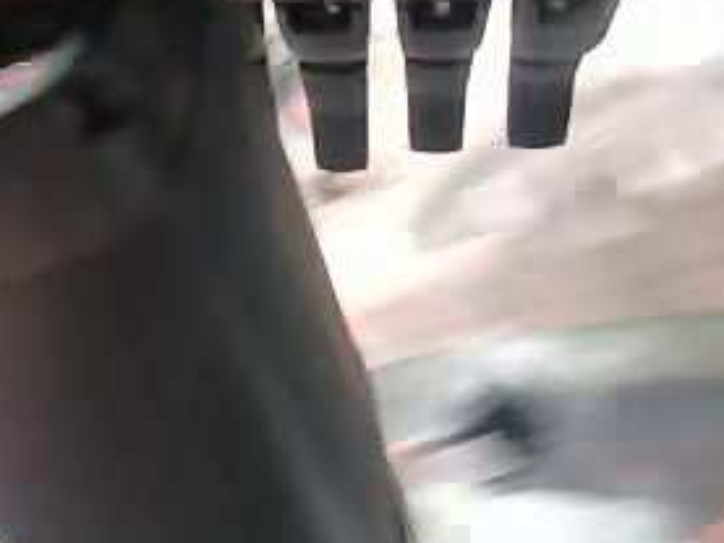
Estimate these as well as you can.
I want to know how far point (307, 413) is from the camera.
A) 16.1cm
B) 3.4cm
C) 7.4cm
D) 35.2cm
Answer:
C) 7.4cm
depth from camera for point (58, 497)
A) 6.9cm
B) 3.8cm
Answer:
A) 6.9cm
camera distance: point (445, 61) less than point (207, 536)?
A) Yes
B) No
Answer:
B) No
Depth estimate for point (252, 264), please.
A) 12.9cm
B) 6.6cm
Answer:
B) 6.6cm
Depth of point (165, 314) from the viewer?
A) 0.7cm
B) 1.4cm
C) 6.2cm
D) 2.9cm
Answer:
C) 6.2cm
distance from camera to point (565, 87)?
A) 8.8cm
B) 12.9cm
Answer:
B) 12.9cm
From point (565, 87), how far is point (252, 264)?
A) 25.2cm
B) 4.6cm
C) 14.3cm
D) 8.2cm
Answer:
D) 8.2cm
How far are point (165, 314) and point (207, 536) from each other?
A) 2.4cm
B) 5.0cm
Answer:
A) 2.4cm
